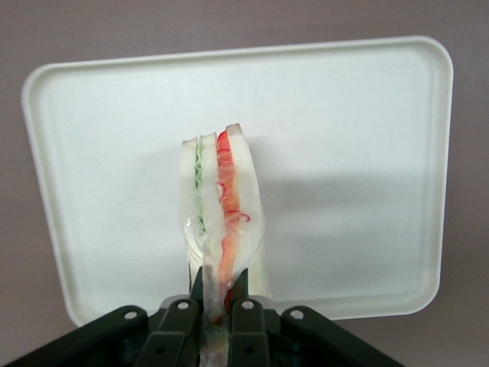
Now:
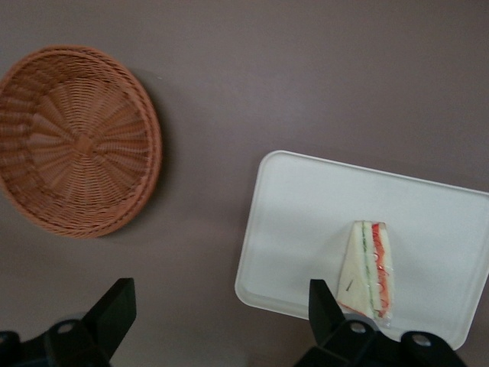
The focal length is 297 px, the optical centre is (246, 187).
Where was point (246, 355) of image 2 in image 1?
out of view
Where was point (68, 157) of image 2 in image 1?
out of view
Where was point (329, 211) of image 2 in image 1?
[172, 147]
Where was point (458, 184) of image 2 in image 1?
[362, 39]
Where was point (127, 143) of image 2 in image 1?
out of view
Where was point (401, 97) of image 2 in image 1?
out of view
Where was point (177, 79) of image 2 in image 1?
out of view
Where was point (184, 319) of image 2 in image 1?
out of view
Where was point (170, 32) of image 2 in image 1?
out of view
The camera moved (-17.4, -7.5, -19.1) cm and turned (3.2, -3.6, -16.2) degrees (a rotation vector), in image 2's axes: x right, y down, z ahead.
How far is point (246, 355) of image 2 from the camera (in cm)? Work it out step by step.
In image 1: out of view, so can't triangulate
Estimated depth ≈ 52.3 cm
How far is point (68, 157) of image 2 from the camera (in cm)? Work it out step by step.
In image 1: out of view, so can't triangulate
Estimated depth ≈ 49.8 cm
